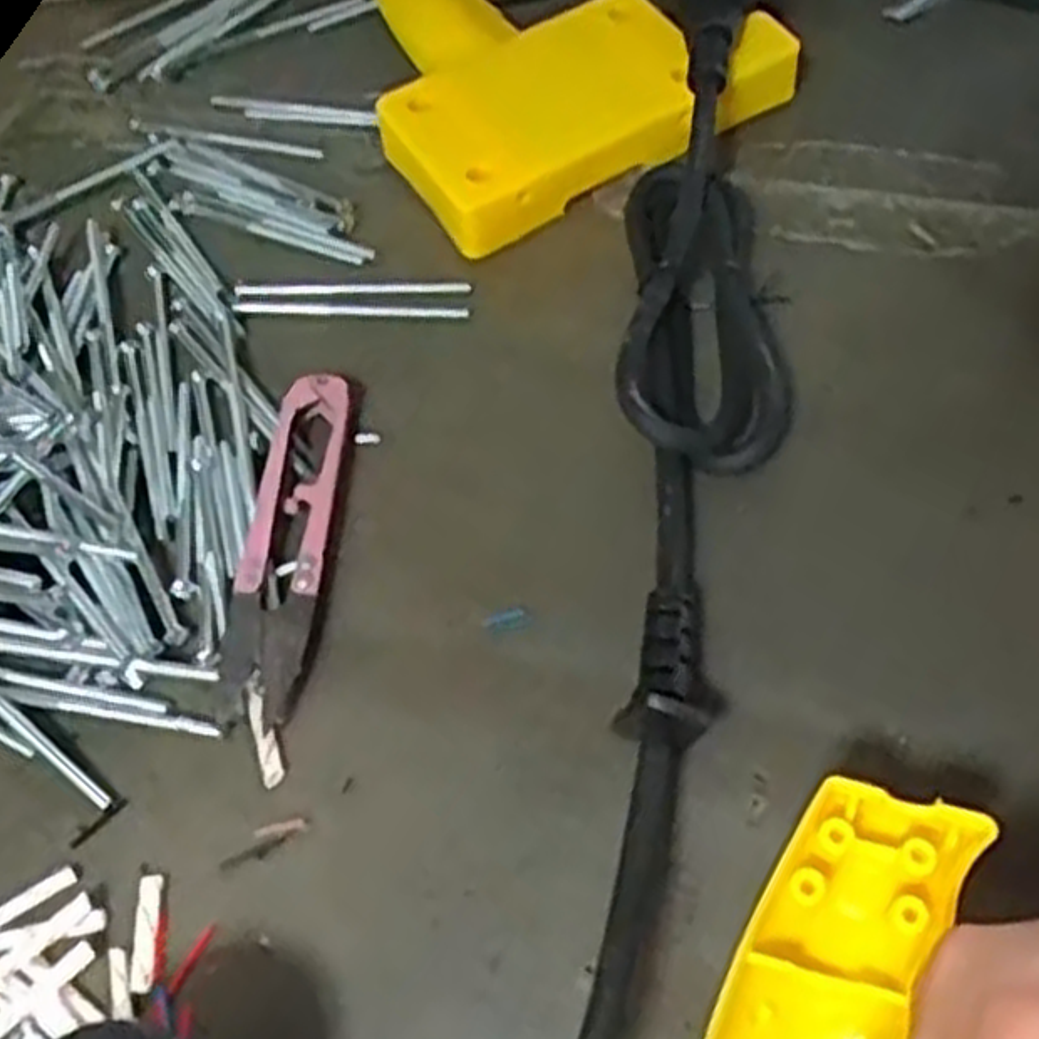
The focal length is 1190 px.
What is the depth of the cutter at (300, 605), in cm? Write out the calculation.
Opposite edges: (332, 373), (269, 722)
Real size across the line of sight ≈ 9.2 cm
Apparent size = √((332 − 269)² + (722 − 373)²) = 355 px
Depth = focal length × real size / apparent size = 1190 × 9.2 / 355 = 30.8 cm
